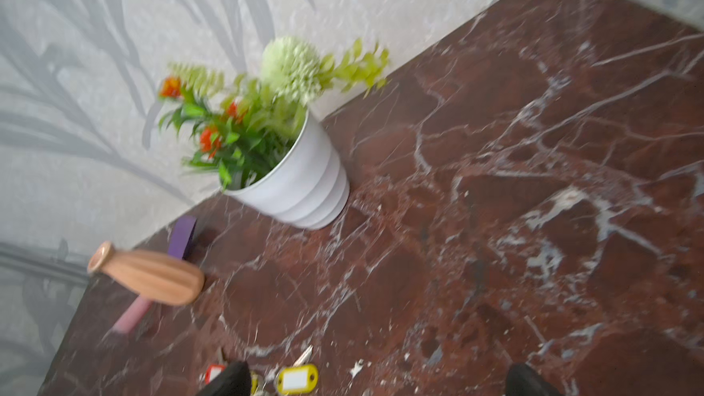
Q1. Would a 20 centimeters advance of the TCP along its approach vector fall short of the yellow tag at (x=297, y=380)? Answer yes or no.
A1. No.

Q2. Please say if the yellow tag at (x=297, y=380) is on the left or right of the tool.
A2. Left.

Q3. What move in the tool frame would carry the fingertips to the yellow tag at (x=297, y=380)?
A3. Left by 7.5 centimeters, down by 16.9 centimeters and forward by 11.3 centimeters.

